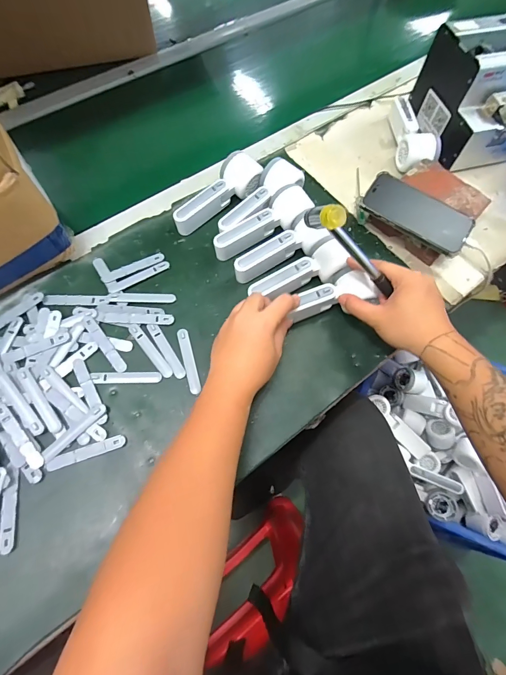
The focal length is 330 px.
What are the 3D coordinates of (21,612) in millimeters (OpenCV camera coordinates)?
(-243, 288, 351)

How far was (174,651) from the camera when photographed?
0.195 metres

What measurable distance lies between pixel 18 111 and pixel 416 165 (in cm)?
77.1

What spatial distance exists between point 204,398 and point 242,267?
208mm

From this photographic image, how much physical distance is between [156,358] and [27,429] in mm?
174

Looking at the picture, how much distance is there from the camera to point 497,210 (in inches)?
22.46

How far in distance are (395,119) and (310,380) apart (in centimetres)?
54.7

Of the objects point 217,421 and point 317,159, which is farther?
point 317,159

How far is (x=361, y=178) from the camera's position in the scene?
594 millimetres

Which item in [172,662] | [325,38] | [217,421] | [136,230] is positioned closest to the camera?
[172,662]

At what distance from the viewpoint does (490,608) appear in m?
0.971

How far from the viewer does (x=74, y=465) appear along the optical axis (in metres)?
0.402

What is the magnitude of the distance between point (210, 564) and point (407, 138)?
2.190ft

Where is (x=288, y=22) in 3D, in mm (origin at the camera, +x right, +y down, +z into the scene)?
(170, -1506, 1600)

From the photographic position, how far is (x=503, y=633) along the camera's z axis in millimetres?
946

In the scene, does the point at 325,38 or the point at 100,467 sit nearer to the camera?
the point at 100,467

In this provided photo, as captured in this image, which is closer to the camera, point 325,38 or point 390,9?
point 390,9

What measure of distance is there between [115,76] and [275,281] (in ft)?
2.007

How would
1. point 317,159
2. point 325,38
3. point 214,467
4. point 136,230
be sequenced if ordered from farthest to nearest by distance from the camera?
point 325,38, point 317,159, point 136,230, point 214,467

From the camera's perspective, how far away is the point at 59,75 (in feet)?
2.252

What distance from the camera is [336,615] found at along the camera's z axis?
1.342 feet

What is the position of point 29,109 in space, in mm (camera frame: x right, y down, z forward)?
(-454, -464, 681)

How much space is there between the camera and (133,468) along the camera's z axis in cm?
40.3
